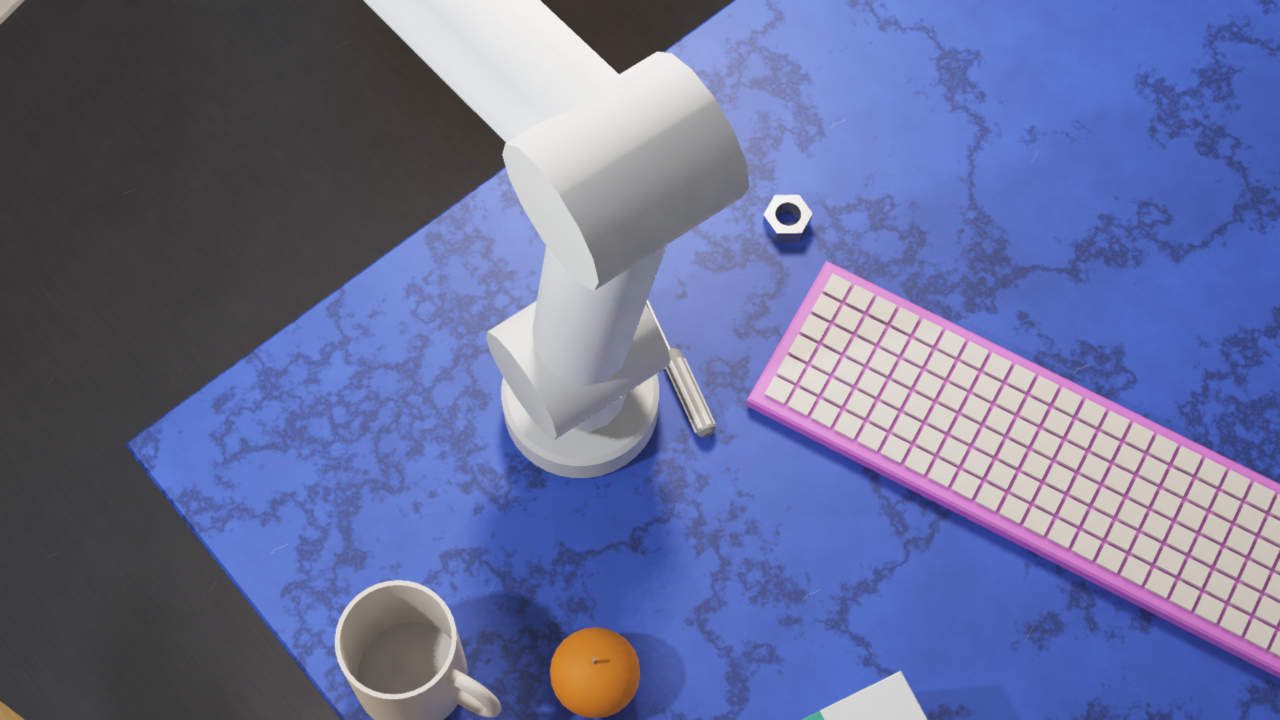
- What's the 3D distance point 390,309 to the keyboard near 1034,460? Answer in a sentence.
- From point 390,309 to the keyboard near 1034,460 it is 0.49 meters.
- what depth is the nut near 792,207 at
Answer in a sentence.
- Relative to the camera, the nut near 792,207 sits at a depth of 1.53 meters.
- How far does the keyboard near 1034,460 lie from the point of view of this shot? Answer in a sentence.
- The z-distance from the camera to the keyboard near 1034,460 is 1.45 meters.
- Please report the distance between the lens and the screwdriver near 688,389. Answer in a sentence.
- Seen from the camera, the screwdriver near 688,389 lies at a depth of 1.47 meters.
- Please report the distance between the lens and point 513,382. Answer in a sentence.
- Point 513,382 sits 1.38 meters from the camera.
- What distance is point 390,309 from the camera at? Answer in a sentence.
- The distance from the camera to point 390,309 is 1.51 meters.
